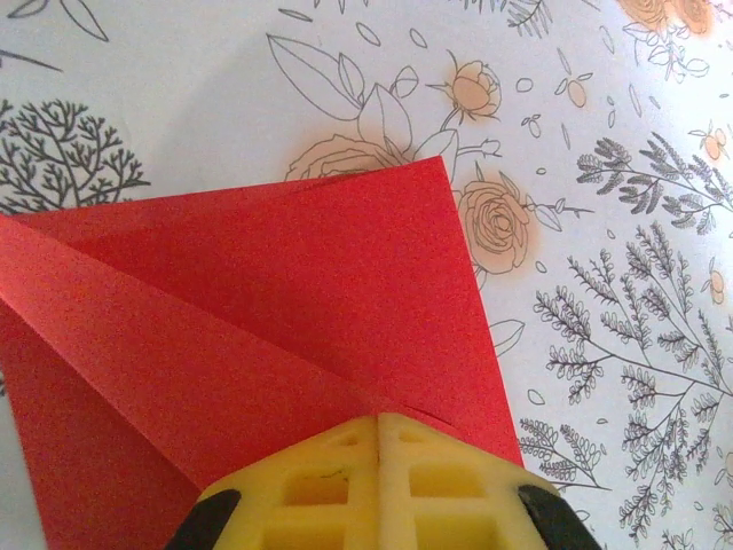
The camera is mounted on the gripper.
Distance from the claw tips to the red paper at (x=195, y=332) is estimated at 4.3 cm.
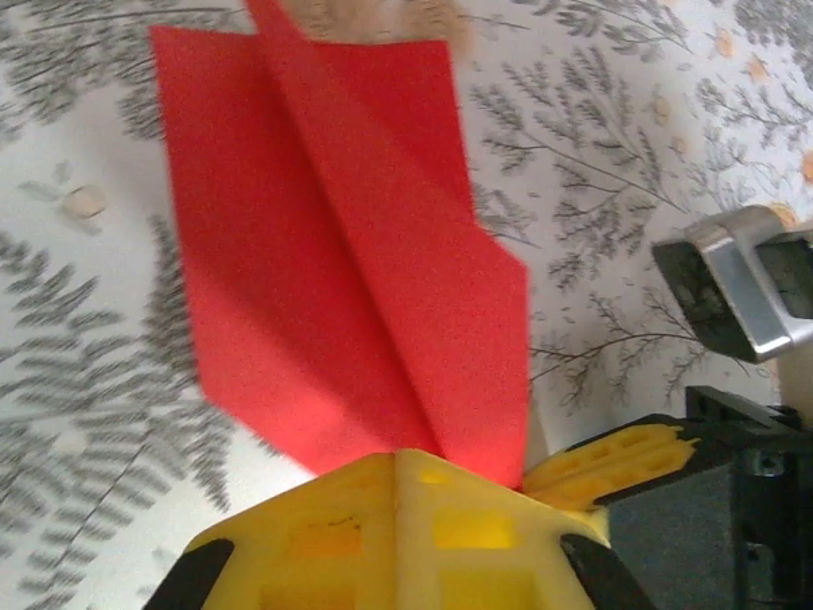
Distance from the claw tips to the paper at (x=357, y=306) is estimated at 7.0 cm.
